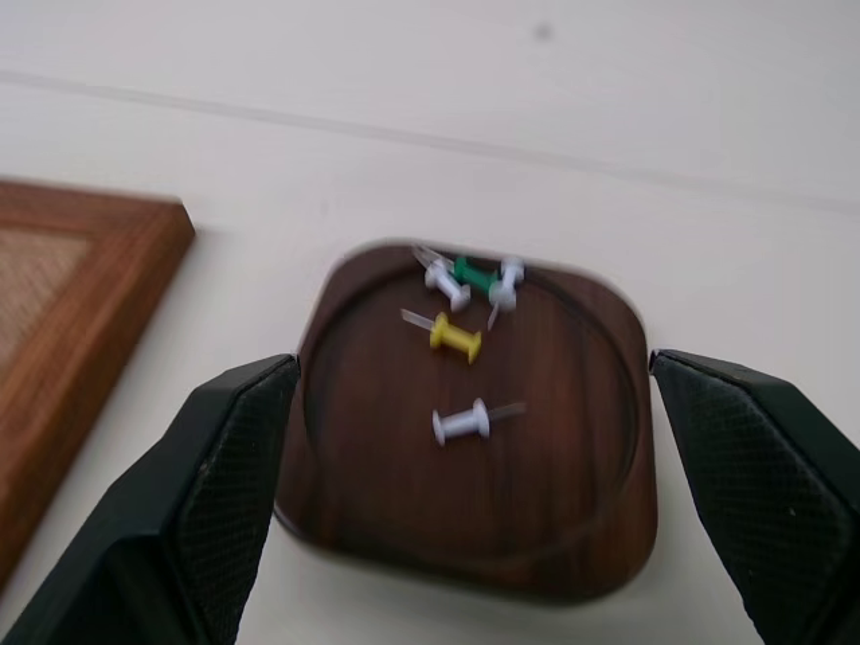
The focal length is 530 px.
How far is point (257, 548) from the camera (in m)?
0.079
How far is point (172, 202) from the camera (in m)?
0.169
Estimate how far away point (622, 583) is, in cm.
11.7
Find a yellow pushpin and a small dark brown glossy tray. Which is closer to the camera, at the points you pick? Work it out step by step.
Yellow pushpin: at (444, 332), depth ≈ 16.0 cm
Small dark brown glossy tray: at (539, 509), depth ≈ 13.0 cm
Compare the depths: 13.0 < 16.0
Answer: small dark brown glossy tray
